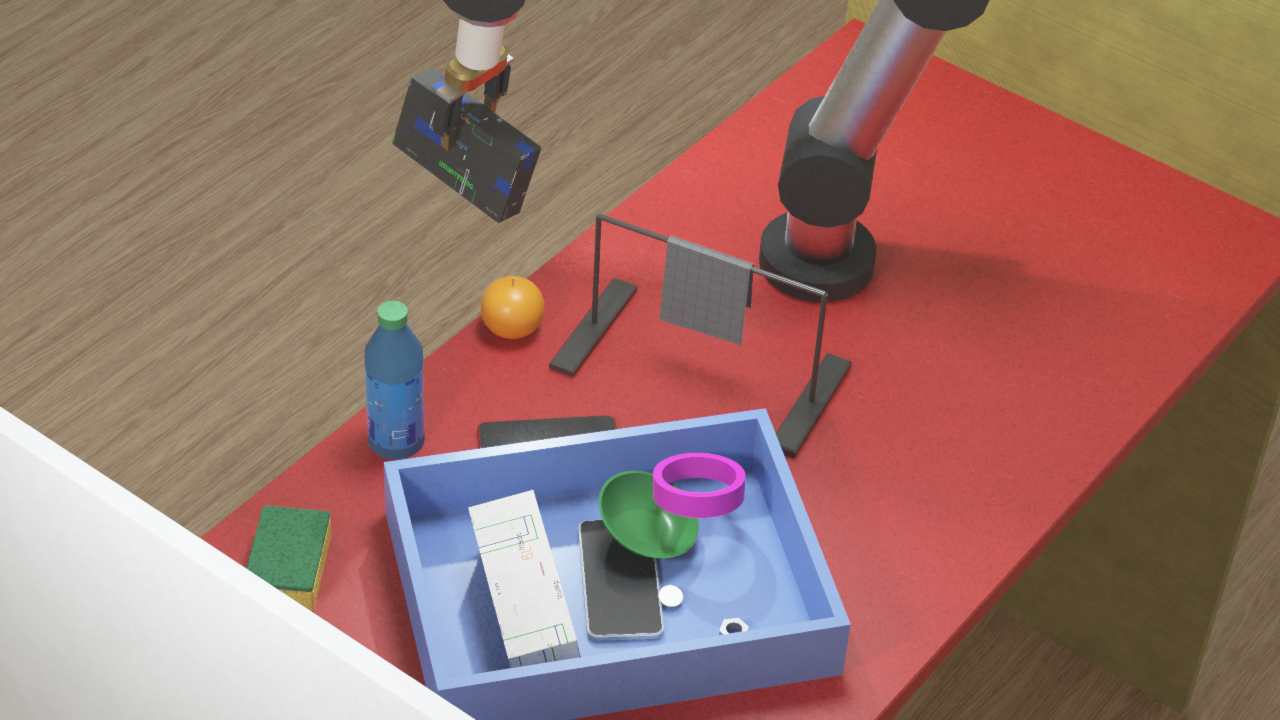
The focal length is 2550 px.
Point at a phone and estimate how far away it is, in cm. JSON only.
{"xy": [617, 588], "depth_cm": 254.8}
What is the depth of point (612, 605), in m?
2.531
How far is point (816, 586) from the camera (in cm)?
249.9
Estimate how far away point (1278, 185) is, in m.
3.009
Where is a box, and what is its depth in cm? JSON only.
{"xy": [524, 581], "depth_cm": 246.1}
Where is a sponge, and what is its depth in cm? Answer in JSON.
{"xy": [291, 551], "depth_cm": 253.1}
